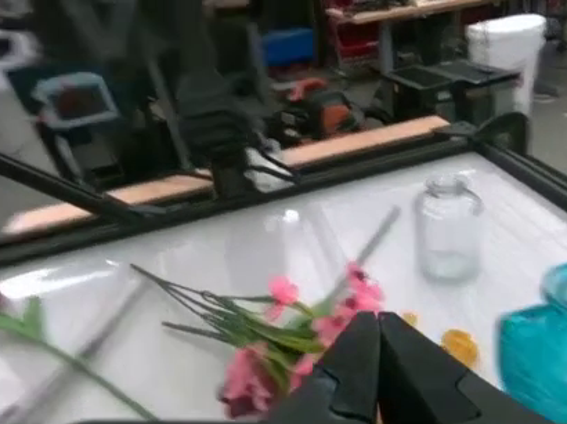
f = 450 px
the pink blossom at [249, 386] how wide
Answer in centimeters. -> 3.4 centimeters
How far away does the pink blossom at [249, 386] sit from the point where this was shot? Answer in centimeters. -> 32.0 centimeters
